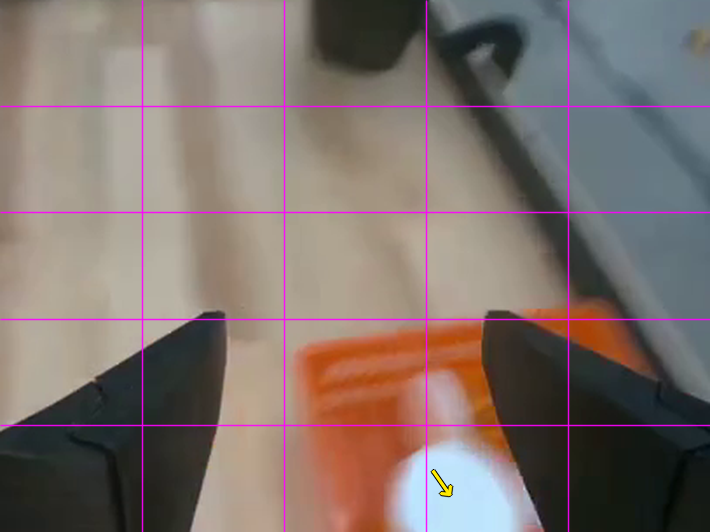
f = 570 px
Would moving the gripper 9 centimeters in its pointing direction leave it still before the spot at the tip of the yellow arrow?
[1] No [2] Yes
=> [1] No
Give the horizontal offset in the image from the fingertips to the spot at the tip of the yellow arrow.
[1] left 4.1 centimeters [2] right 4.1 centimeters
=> [2] right 4.1 centimeters
